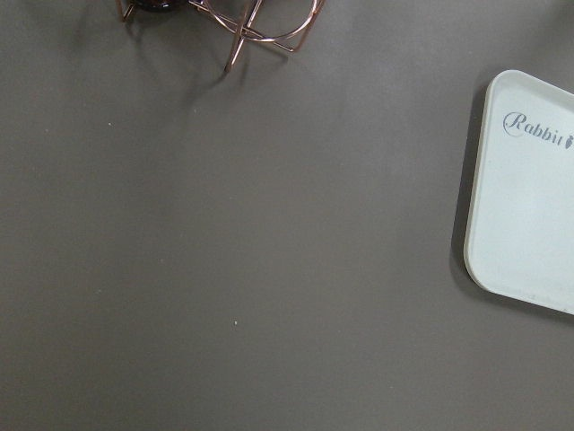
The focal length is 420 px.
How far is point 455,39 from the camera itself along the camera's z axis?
16.22 inches

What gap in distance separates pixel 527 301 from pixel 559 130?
18.4 centimetres

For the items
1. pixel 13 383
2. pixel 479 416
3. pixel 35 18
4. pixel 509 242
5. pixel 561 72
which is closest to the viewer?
pixel 13 383

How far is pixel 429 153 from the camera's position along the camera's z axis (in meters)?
0.384

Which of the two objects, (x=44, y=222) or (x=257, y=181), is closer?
(x=44, y=222)

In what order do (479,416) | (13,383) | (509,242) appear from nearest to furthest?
(13,383) → (479,416) → (509,242)

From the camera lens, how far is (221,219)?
1.066 ft

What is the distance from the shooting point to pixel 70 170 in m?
0.301

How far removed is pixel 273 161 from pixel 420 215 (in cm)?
14.1

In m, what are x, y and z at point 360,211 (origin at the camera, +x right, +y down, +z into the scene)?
(0.063, -0.006, 0.358)

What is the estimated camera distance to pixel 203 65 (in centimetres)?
33.9

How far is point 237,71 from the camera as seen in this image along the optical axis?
1.136 ft

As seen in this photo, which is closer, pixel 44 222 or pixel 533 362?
pixel 44 222

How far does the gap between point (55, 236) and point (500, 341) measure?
37.9cm

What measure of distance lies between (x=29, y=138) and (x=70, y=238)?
3.05 inches

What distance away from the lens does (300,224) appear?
1.122 ft

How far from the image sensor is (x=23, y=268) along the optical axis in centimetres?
28.5

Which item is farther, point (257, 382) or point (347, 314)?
point (347, 314)

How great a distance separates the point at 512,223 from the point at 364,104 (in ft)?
0.594

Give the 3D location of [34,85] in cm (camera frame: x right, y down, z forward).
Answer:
(-18.4, -9.6, 30.3)

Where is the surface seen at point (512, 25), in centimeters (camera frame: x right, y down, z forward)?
(23.6, -20.1, 43.5)

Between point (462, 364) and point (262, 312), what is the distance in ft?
0.606

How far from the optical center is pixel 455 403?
356 mm
